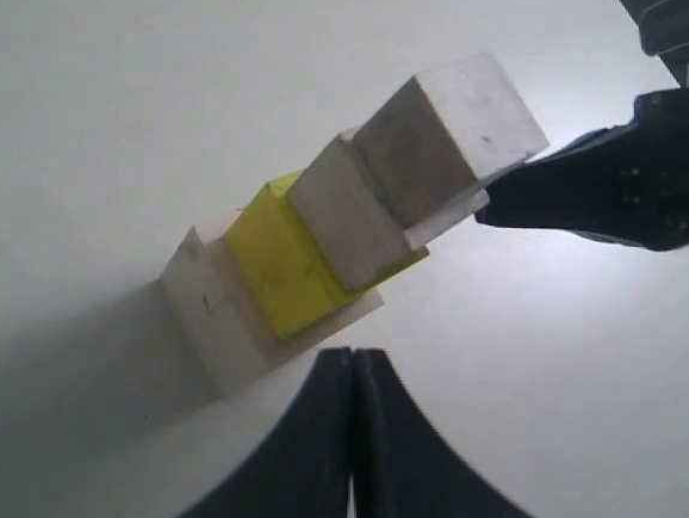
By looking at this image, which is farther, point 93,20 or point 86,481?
point 93,20

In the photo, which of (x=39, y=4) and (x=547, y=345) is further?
(x=547, y=345)

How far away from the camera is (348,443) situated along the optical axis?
0.099 m

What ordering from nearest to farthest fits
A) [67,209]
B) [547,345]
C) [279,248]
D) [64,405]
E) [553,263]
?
[279,248]
[64,405]
[67,209]
[547,345]
[553,263]

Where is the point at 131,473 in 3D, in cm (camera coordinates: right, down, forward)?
(-10.8, 10.8, 30.6)

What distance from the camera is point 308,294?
0.246m

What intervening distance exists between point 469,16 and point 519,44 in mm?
65

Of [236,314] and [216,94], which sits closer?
[236,314]

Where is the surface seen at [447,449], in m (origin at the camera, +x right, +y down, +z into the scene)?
(0.014, 0.026, 0.083)

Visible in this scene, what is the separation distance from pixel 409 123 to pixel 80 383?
22.9cm

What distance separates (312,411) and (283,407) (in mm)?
274

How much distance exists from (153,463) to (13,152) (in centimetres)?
18.9

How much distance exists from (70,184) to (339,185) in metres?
0.206

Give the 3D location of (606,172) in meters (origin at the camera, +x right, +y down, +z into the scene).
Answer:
(0.100, -0.033, 0.222)

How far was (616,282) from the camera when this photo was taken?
54.4 cm

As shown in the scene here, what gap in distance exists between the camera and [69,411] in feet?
0.994

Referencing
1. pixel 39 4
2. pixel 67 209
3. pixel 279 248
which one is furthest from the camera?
pixel 39 4

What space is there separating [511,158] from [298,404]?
0.384 feet

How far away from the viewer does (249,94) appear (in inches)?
16.75

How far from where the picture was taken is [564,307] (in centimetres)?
49.9

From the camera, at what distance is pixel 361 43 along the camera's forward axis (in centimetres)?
50.2

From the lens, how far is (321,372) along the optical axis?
0.104 metres

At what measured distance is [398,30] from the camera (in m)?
0.532
